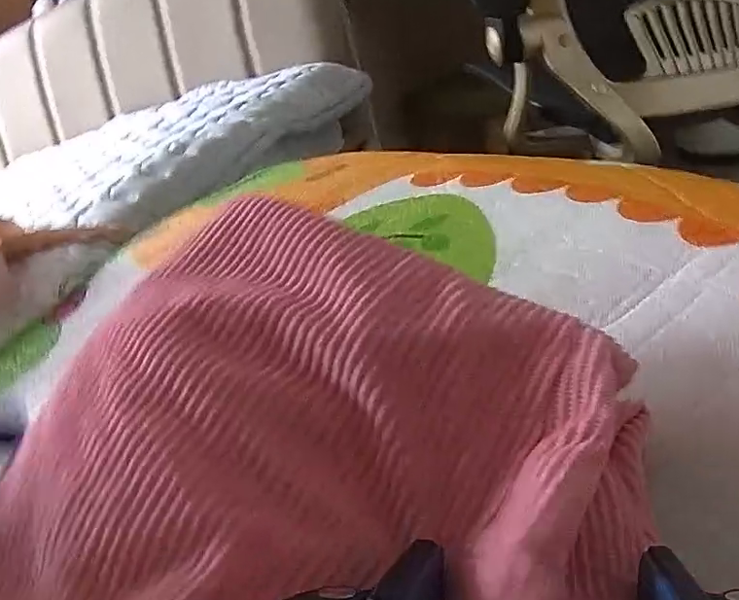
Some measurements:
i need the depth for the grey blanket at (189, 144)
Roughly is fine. 0.93m.
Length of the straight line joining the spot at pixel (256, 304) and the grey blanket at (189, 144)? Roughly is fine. 0.82m.
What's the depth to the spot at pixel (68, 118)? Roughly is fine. 1.68m.
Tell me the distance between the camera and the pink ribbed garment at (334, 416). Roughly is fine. 0.15m.
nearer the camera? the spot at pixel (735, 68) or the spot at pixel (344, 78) The spot at pixel (735, 68).
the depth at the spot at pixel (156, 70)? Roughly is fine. 1.56m.
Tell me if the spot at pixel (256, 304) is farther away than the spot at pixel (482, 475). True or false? True.
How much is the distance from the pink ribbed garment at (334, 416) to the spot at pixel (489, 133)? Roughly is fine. 1.61m.
